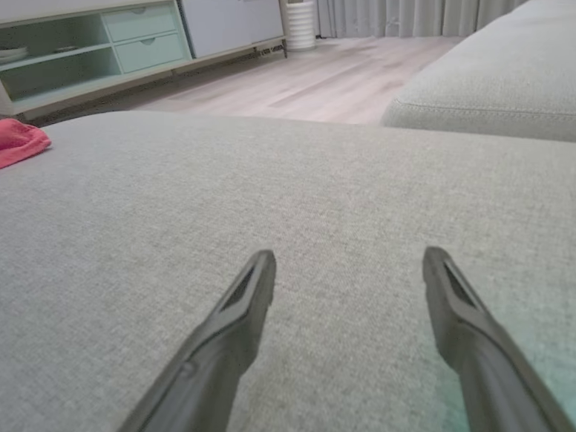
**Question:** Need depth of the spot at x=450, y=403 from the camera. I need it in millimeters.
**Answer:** 81 mm

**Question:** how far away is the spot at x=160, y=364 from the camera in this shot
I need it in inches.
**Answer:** 4.4 in

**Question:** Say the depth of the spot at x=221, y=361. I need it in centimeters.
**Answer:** 7.4 cm

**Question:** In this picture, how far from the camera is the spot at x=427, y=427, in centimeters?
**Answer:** 7.8 cm

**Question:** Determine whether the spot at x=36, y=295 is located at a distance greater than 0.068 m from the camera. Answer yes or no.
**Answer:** Yes

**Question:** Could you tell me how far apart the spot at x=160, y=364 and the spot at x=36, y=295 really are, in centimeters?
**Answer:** 7.5 cm

